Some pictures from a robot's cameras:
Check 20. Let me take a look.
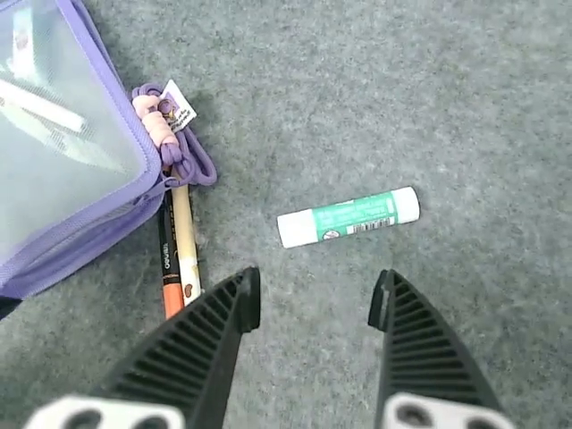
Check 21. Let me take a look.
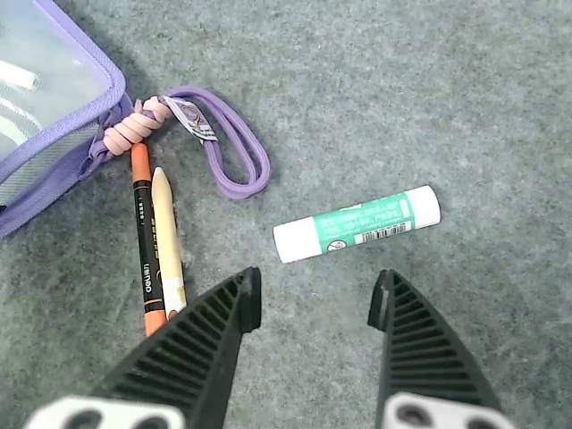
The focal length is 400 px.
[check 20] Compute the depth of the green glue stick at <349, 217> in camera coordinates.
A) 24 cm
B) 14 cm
A
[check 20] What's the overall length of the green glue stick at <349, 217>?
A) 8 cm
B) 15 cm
A
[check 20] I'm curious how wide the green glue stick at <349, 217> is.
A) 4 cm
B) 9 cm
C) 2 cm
C
